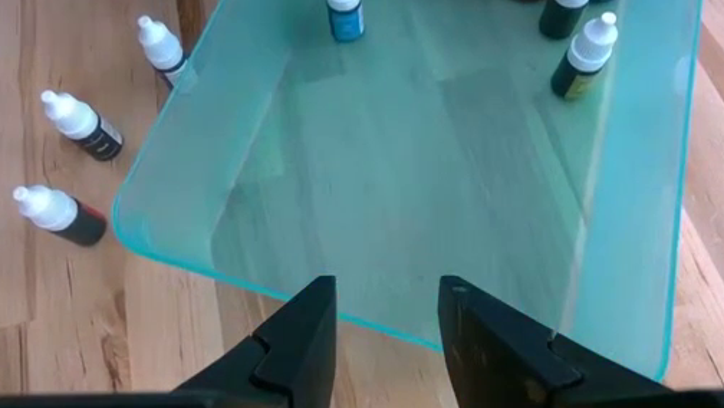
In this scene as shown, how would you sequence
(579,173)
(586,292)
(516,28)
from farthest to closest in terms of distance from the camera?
(516,28) > (579,173) > (586,292)

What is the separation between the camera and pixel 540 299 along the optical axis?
21.2cm

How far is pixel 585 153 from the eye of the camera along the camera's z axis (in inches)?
9.30

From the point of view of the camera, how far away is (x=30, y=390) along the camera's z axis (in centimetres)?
20.8

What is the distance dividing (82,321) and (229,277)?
0.074 meters

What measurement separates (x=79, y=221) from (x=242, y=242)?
75 millimetres

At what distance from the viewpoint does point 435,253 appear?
222mm

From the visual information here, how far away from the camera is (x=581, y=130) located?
24.1 cm

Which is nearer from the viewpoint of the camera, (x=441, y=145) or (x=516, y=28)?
(x=441, y=145)

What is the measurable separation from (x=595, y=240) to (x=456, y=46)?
12.6 cm

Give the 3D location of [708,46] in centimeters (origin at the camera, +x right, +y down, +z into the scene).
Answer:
(18.4, -8.4, 25.4)

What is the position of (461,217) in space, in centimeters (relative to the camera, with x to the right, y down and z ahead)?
(4.8, 0.7, 22.7)

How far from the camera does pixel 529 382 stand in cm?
6.4

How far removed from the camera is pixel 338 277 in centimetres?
22.0

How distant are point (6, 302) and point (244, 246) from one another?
122 millimetres

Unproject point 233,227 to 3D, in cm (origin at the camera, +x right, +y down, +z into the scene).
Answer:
(-6.4, 1.2, 23.1)

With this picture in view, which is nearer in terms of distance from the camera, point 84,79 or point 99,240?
point 99,240

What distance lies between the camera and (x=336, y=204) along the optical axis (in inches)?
9.17

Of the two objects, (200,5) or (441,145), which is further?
(200,5)

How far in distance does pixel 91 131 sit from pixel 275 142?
0.295 feet

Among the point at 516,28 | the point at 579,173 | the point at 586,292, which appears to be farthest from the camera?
the point at 516,28

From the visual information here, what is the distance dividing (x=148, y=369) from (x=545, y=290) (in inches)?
7.27

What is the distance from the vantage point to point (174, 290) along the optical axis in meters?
0.221
